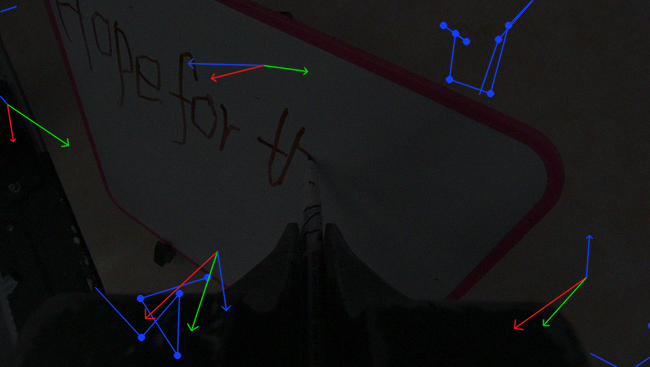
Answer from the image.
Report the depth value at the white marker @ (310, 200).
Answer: 155 mm
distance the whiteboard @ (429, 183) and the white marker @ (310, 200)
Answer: 57 mm
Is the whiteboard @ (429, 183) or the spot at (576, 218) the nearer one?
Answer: the whiteboard @ (429, 183)
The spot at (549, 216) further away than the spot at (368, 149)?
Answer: yes
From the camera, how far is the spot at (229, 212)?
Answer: 266 mm
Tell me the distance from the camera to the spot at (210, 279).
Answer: 377 mm
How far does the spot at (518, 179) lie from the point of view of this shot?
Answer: 135 mm
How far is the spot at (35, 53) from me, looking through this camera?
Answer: 502 mm
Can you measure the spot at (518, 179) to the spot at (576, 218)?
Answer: 251 mm
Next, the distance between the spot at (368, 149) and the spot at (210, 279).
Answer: 289 mm
